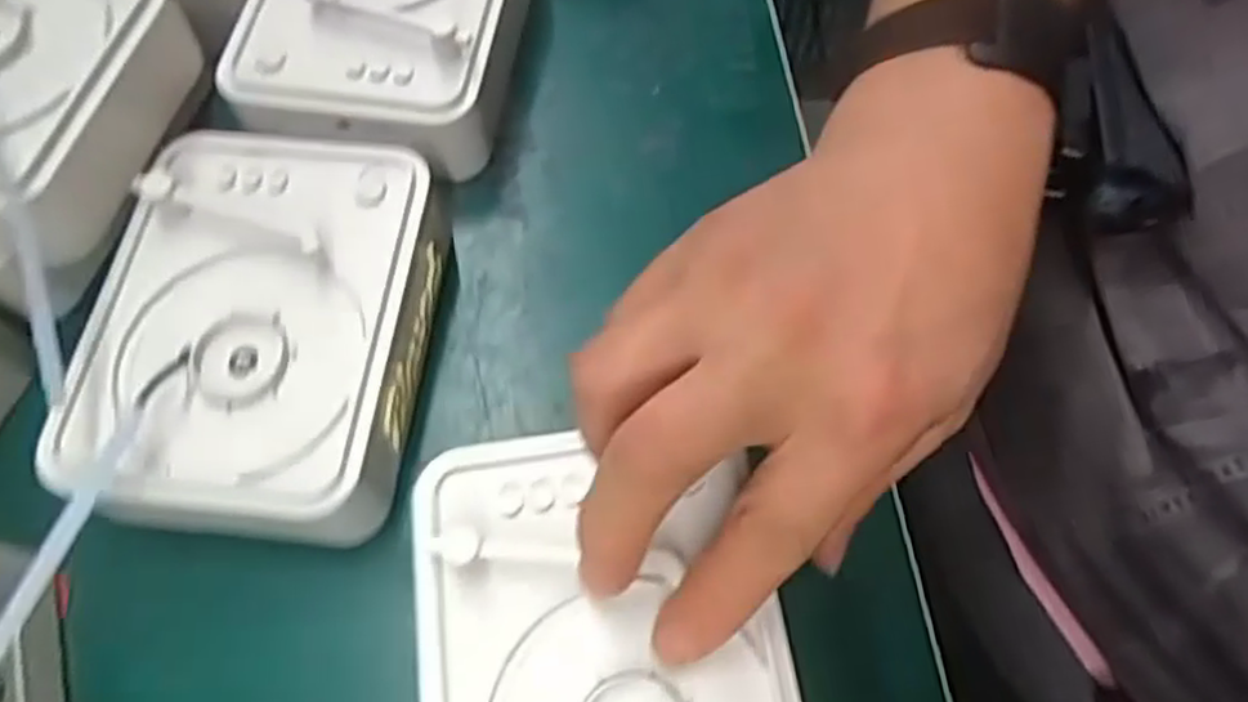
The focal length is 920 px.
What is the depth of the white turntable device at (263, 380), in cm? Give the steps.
Opposite edges: (292, 138), (203, 531)
Actual span: about 13.3 cm
Apparent span = sqrt((292 - 203)^2 + (531 - 138)^2) = 403 px
Distance from the camera = focal length * actual span / apparent span = 920 * 13.3 / 403 = 30.4 cm
